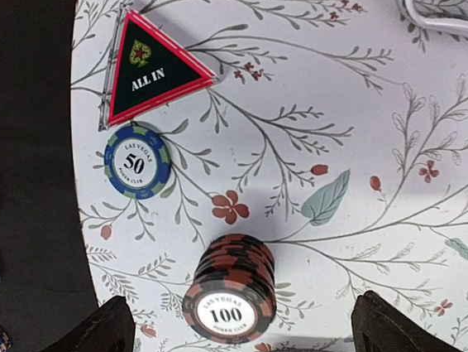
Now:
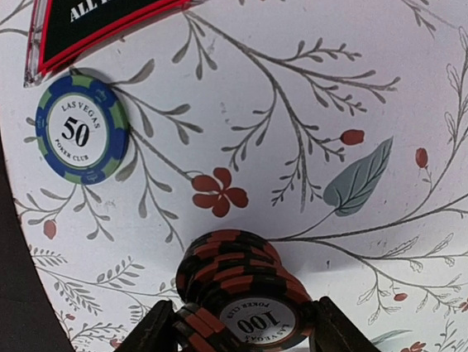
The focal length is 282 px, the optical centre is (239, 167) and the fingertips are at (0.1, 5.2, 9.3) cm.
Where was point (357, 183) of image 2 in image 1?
[325, 202]
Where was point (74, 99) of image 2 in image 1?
[134, 142]
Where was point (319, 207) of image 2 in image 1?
[298, 218]
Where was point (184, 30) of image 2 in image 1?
[207, 100]
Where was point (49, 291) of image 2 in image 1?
[96, 282]
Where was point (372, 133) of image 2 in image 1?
[334, 167]
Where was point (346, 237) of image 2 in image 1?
[321, 241]
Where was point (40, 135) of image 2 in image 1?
[107, 164]
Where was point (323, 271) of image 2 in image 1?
[306, 268]
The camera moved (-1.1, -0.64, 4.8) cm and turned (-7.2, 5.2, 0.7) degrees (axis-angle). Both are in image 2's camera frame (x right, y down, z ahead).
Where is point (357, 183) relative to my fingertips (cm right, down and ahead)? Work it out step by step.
Same point in image 1: (325, 202)
Lens distortion: small
With the camera's turn undone = (325, 202) rotated by (7.2, -5.2, -0.7) degrees = (297, 165)
Shift in x = 297 - 357 = -60 px
Pixels from centre = 297 - 239 = 58 px
Depth = (focal length × move right - pixels from centre × move ahead) / shift = (282 × (-1.1) - 58 × 4.8) / (-60) = (-310.2 - 278.4) / (-60) = -588.6 / (-60) = 9.8 cm
Right of the camera ≈ 4.4 cm
Down from the camera ≈ 0.6 cm
Offset = (right, down, depth) - fingertips = (4.4, 0.6, 9.8) - (0.1, 5.2, 9.3) = (4.3, -4.6, 0.5) cm
Would closing now pinch that exact spot? no
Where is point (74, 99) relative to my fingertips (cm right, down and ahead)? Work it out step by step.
Same point in image 1: (134, 142)
Lens distortion: too large to triangulate
Estimated depth ≈ 8.3 cm
Right of the camera ≈ -5.7 cm
Down from the camera ≈ -2.3 cm
Offset = (right, down, depth) - fingertips = (-5.7, -2.3, 8.3) - (0.1, 5.2, 9.3) = (-5.8, -7.5, -1.0) cm
Would closing now pinch that exact spot? no
